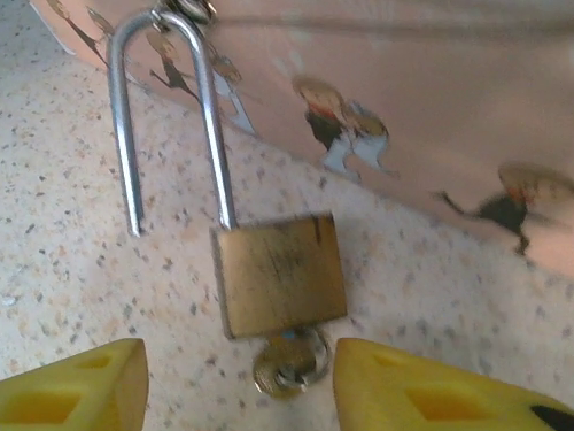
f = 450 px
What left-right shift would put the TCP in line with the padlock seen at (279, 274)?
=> For the padlock seen at (279, 274): 0.9 cm to the right.
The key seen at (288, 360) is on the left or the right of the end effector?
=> Right.
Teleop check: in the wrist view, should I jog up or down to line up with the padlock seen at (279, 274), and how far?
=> You need 1.1 cm up.
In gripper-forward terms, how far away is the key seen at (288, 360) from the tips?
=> 1.1 cm or so.
